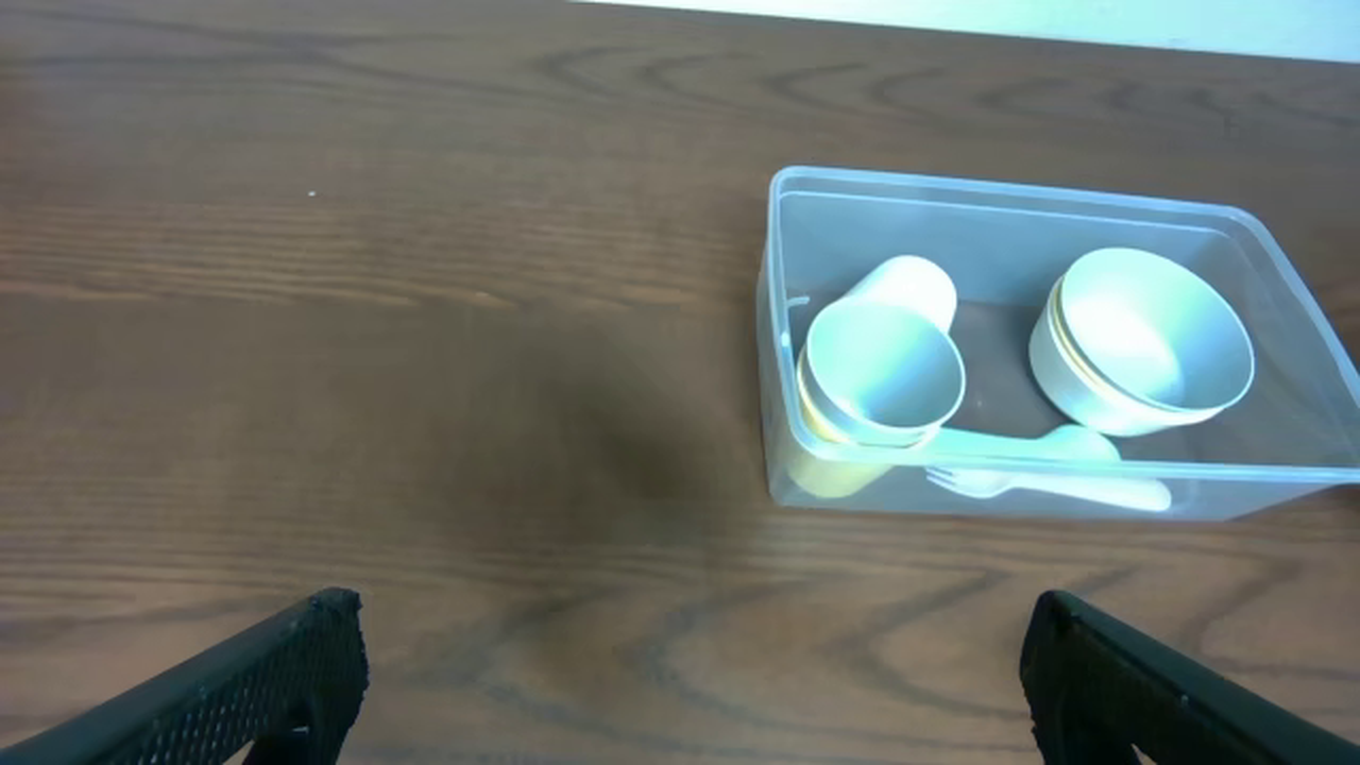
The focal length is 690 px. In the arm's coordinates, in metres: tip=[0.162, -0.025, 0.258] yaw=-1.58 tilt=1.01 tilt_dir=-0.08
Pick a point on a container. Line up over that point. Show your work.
Container: at (1004, 232)
Going straight down, the gripper lands at: (609, 759)
Gap right in the image ≈ 0.225 m
Gap up in the image ≈ 0.293 m
Image right, in the arm's axes = (cos(yaw), sin(yaw)) = (cos(-1.58), sin(-1.58)) = (-0.009, -1.000)
Image up, in the arm's axes = (-sin(yaw), cos(yaw)) = (1.000, -0.009)
Move = gap right * image right + gap up * image up = 0.225 * (-0.009, -1.000) + 0.293 * (1.000, -0.009) = (0.291, -0.228) m
Target = tip + move = (0.162, -0.025) + (0.291, -0.228) = (0.453, -0.253) m
Distance to move = sqrt(0.291^2 + (-0.228)^2) = 0.370 m
Already lined up (within 0.02 m)? 0.370 >= 0.02, so no
